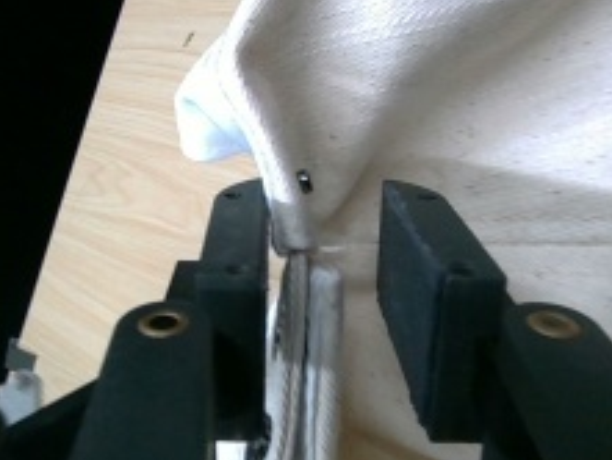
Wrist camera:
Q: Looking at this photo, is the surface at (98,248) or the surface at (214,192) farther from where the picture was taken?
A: the surface at (98,248)
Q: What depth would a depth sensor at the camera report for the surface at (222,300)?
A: ~3.2 inches
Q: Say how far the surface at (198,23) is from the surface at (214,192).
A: ~5.9 inches
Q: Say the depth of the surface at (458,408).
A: ~3.4 inches
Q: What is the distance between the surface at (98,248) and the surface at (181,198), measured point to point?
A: ~4.1 inches
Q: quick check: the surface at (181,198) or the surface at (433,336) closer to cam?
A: the surface at (433,336)
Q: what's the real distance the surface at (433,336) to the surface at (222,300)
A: ~1.1 inches
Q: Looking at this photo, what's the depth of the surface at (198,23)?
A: ~19.1 inches
